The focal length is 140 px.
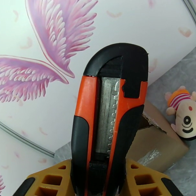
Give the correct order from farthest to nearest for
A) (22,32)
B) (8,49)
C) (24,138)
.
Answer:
(24,138), (8,49), (22,32)

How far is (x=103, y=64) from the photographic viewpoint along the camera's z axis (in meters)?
0.068

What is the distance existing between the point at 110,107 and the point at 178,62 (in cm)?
58.8

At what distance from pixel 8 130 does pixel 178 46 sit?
1108 millimetres

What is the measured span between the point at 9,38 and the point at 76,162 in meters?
0.603

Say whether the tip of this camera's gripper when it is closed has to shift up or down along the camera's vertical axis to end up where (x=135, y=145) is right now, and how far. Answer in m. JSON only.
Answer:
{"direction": "down", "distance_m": 0.035}

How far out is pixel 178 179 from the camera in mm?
263

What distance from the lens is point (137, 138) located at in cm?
21.7

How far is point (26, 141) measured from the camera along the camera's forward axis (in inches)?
32.66

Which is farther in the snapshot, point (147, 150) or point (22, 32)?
point (22, 32)

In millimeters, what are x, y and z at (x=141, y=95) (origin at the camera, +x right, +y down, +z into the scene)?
(23, -1, 69)

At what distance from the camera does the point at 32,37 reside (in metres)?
0.455

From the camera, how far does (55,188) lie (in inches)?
2.17

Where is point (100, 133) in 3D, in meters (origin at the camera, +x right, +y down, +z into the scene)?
(0.002, 0.020, 0.074)

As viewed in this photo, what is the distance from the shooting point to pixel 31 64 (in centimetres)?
52.7

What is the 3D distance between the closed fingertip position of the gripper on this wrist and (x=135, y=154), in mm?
169

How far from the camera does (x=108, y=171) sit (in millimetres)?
73

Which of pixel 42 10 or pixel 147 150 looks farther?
pixel 42 10

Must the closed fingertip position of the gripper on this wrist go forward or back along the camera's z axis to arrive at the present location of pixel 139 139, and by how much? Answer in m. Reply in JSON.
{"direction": "forward", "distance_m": 0.128}

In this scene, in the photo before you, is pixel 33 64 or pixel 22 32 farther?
pixel 33 64

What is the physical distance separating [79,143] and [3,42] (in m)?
0.624

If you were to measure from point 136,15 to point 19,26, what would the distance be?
0.463 metres

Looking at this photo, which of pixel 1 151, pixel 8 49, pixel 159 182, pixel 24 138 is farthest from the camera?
pixel 24 138

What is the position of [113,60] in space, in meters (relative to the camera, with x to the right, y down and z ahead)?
(0.008, -0.019, 0.068)

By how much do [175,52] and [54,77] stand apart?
1.781 ft

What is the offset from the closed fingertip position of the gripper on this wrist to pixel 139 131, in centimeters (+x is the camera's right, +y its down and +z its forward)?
(6.5, 0.5, 12.1)

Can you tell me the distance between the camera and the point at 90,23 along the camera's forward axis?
0.437 meters
